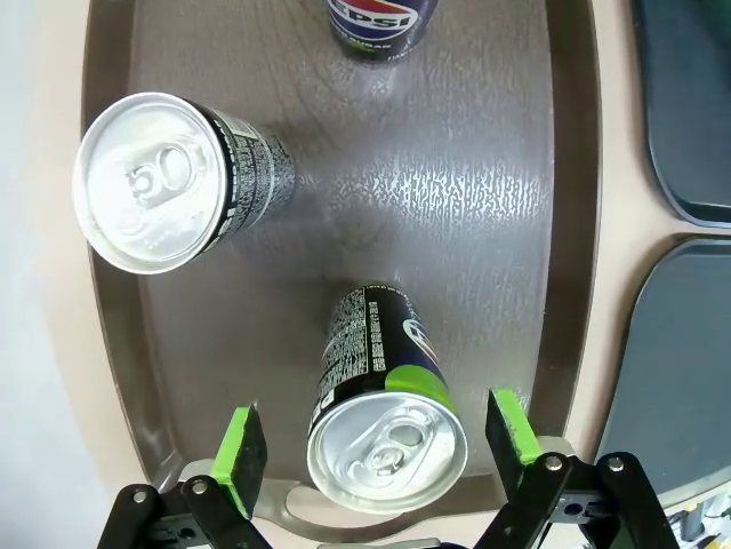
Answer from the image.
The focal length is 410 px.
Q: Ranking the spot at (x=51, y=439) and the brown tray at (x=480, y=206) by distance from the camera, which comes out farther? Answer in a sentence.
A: The spot at (x=51, y=439) is more distant.
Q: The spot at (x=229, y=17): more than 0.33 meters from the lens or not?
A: No
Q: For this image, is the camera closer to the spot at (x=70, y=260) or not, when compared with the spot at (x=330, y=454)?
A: No
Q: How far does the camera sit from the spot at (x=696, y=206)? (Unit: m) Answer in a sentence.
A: Its depth is about 0.222 meters.
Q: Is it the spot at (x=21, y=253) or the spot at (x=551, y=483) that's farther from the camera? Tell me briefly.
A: the spot at (x=21, y=253)
